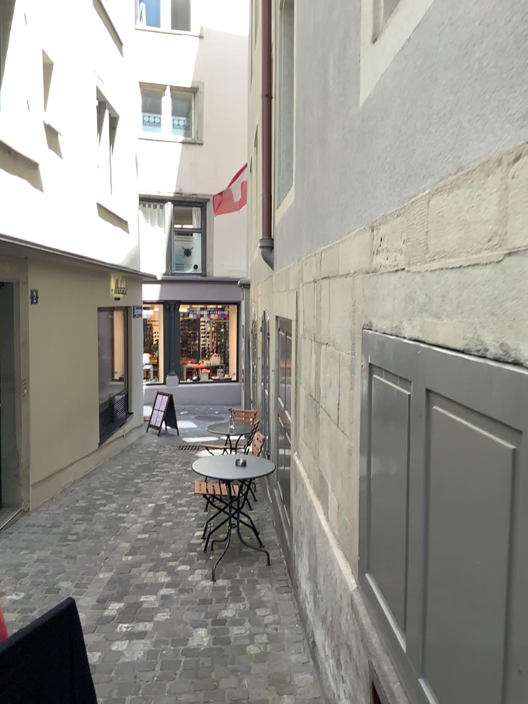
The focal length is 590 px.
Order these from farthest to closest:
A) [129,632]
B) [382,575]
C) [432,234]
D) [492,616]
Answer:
[129,632] > [382,575] > [432,234] > [492,616]

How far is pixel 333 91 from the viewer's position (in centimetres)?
243

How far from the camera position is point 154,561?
14.1ft

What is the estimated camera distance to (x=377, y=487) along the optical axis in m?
1.73

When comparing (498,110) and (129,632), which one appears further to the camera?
(129,632)

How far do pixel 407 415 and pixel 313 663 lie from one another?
5.99 ft

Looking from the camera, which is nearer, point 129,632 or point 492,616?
point 492,616

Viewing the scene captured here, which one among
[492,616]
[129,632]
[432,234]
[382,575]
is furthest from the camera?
[129,632]

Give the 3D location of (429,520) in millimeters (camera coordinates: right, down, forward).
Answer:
(356, 369, 1271)

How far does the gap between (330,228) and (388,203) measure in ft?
2.88

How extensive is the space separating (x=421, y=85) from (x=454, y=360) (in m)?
0.67

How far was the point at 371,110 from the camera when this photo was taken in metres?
1.80

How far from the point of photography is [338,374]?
230cm

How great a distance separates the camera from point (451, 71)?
3.85 feet

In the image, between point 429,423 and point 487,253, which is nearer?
point 487,253

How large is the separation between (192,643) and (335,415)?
162 centimetres

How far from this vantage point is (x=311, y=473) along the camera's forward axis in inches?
117

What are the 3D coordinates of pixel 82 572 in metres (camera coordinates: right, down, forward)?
(-1.28, 1.56, 4.12)

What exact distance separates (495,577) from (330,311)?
161 centimetres

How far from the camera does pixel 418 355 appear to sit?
1.34 m

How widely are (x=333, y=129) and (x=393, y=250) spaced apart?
1088 millimetres

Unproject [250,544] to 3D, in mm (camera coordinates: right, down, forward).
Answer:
(-115, 1507, 4535)

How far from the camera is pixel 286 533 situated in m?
4.33
